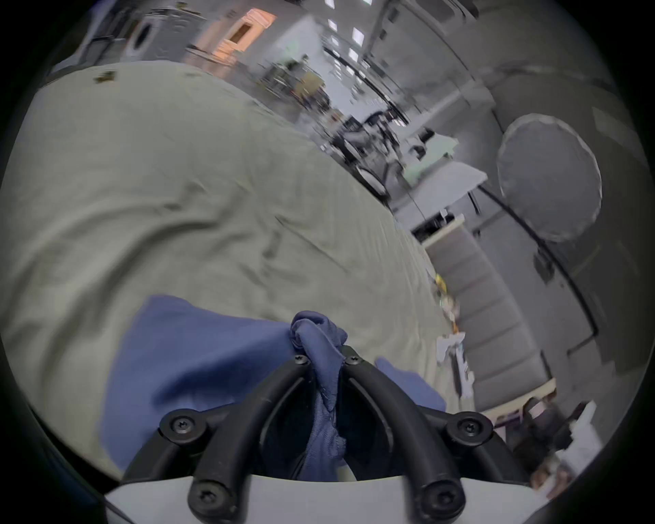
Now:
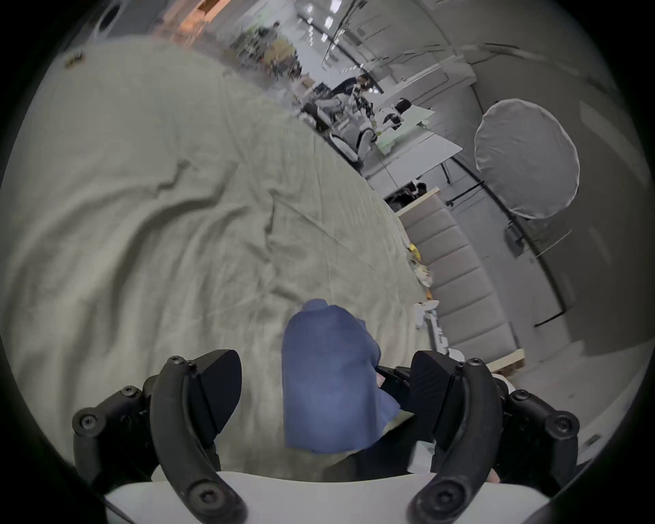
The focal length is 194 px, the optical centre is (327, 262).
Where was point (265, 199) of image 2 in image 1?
[270, 224]
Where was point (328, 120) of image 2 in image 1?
[355, 153]
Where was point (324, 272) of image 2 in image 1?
[327, 301]
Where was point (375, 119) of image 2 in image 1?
[400, 150]
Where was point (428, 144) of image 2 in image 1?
[455, 174]
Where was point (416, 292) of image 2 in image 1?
[440, 325]
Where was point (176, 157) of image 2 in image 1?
[185, 180]
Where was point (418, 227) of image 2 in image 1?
[445, 258]
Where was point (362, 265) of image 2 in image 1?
[376, 296]
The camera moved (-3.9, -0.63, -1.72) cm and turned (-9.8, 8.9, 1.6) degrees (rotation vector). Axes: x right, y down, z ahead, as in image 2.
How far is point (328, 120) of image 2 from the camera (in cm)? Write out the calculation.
In image 1: (355, 153)
Lens distortion: too large to triangulate
Depth by eye ~ 313.8 cm
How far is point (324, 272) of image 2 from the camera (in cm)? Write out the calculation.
In image 1: (327, 301)
Lens distortion: small
With the camera's turn undone = (327, 301) rotated by (9.8, -8.9, -1.6) degrees = (297, 268)
Parallax in x = 297 - 324 = -27 px
Pixels from centre = 297 - 327 = -30 px
Depth = (focal length * move right - pixels from centre * move ahead) / parallax = (194 * (-3.9) - (-30) * (-1.72)) / (-27) = (-756.6 - 51.6) / (-27) = -808.2 / (-27) = 29.9 cm
